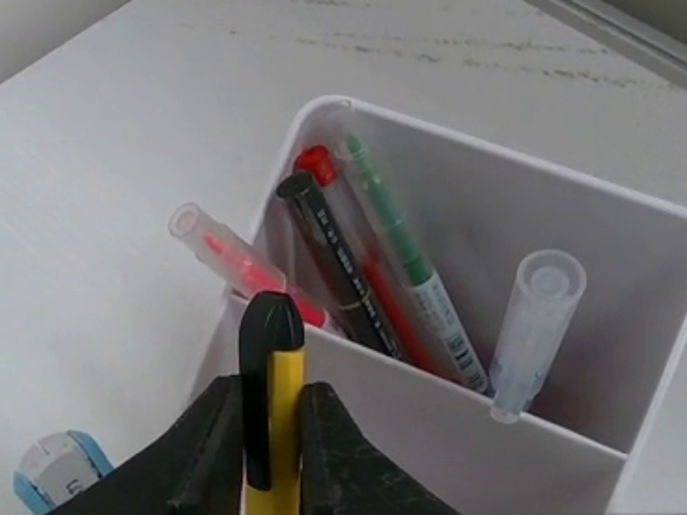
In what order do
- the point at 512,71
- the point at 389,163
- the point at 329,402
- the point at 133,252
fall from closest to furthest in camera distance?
the point at 329,402, the point at 389,163, the point at 133,252, the point at 512,71

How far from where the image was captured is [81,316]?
294 mm

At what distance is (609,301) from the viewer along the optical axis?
169 mm

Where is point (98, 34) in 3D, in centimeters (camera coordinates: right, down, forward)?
(-12.9, -11.7, 38.6)

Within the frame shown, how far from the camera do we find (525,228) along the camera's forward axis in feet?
0.560

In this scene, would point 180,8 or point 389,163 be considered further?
point 180,8

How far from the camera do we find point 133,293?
30.0cm

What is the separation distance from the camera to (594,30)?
39.2 centimetres

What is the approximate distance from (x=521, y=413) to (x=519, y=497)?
0.023m

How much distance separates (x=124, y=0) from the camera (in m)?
0.420

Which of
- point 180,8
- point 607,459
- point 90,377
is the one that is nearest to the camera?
point 607,459

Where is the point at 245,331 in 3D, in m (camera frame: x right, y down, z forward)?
(-0.019, 0.014, 0.138)

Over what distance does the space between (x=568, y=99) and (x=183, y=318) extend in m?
0.210

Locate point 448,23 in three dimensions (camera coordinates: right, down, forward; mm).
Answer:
(54, -120, 390)

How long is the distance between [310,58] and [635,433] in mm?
276

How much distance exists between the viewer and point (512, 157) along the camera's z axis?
164mm

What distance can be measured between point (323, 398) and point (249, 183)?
21.3 centimetres

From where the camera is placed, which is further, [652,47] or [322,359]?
[652,47]

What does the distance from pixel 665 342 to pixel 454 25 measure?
0.273m

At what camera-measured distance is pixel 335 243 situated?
0.571 ft

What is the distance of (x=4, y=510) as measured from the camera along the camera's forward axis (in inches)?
9.80

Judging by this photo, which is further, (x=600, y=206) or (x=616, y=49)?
(x=616, y=49)

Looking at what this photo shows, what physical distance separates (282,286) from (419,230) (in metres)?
0.038
